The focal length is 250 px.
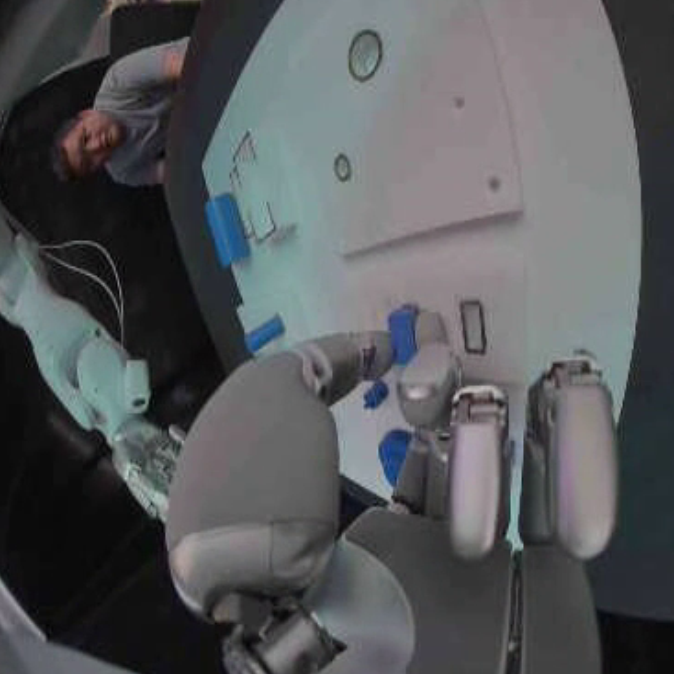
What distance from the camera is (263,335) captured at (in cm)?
23.7

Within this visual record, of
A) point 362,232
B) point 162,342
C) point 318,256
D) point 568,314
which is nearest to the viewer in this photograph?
point 568,314

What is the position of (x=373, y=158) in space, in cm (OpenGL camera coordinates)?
(1.7, 7.5, -11.8)

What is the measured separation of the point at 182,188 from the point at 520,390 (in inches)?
21.85

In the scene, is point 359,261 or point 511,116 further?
point 359,261

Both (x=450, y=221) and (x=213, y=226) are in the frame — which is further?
(x=213, y=226)

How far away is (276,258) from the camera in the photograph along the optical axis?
233mm

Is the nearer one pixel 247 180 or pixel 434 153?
pixel 434 153

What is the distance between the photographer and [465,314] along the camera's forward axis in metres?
0.113

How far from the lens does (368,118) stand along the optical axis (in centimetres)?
11.2

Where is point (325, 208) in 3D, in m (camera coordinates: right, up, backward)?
(-0.009, 0.067, -0.156)

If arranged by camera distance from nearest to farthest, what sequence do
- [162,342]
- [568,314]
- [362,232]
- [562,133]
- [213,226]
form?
[562,133]
[568,314]
[362,232]
[213,226]
[162,342]

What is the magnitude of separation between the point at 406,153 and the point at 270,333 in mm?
180

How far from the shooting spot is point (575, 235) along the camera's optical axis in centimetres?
6.9

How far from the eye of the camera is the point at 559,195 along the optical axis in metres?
0.069

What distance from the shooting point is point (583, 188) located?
60mm

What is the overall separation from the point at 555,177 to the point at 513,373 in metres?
0.078

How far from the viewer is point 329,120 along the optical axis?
12.9 centimetres

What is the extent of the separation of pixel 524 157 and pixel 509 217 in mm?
23

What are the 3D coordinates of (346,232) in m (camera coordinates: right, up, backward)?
(0.005, 0.052, -0.152)

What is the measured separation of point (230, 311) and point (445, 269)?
1.246 ft

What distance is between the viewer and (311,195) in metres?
0.168

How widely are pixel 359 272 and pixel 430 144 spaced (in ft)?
0.268
